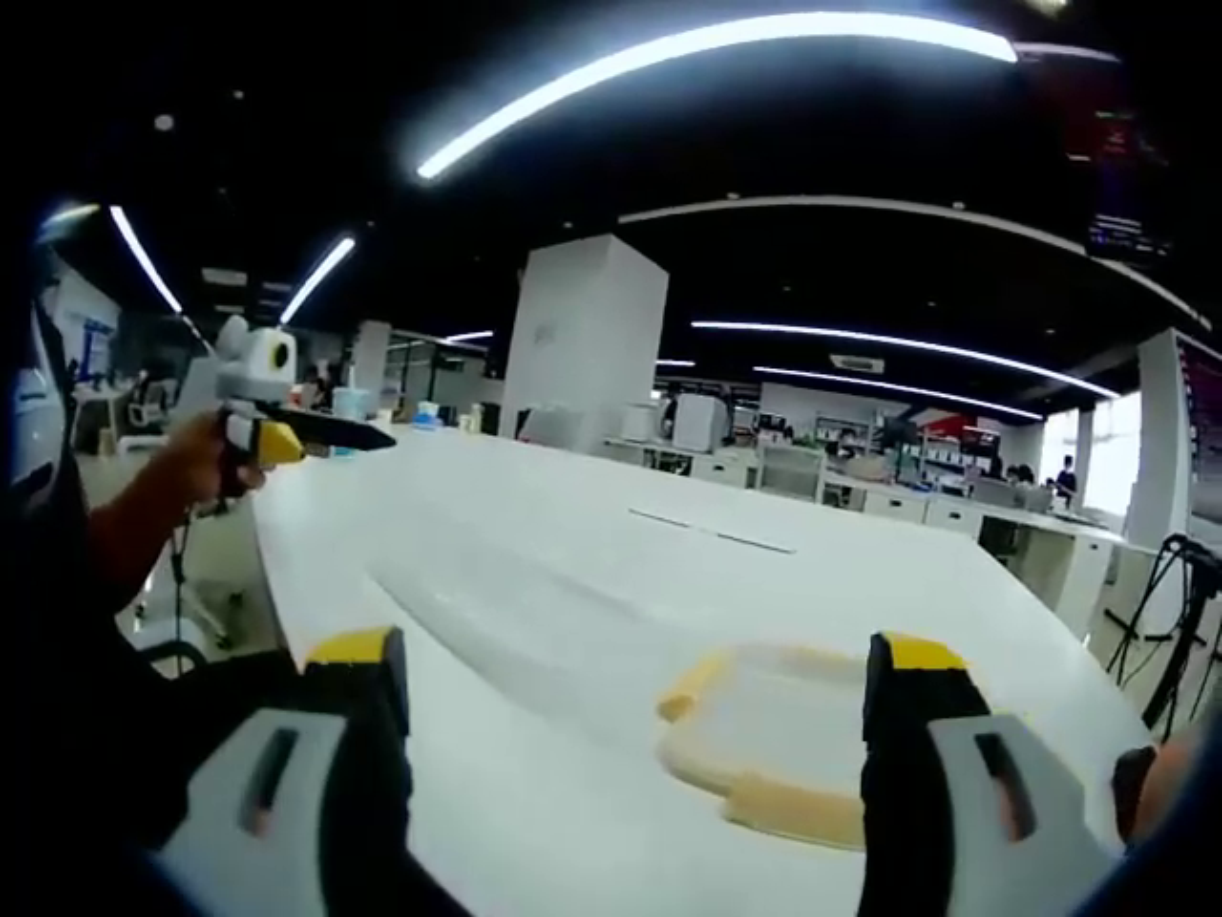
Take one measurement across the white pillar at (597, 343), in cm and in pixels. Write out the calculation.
Physical size ≈ 151.0 cm
Endpoints: (513, 327), (658, 356)
Apparent size = sqrt((658 - 513)^2 + (356 - 327)^2) = 148 px
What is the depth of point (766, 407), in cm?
582.6
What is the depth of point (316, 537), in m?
0.331
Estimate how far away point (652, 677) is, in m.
0.234
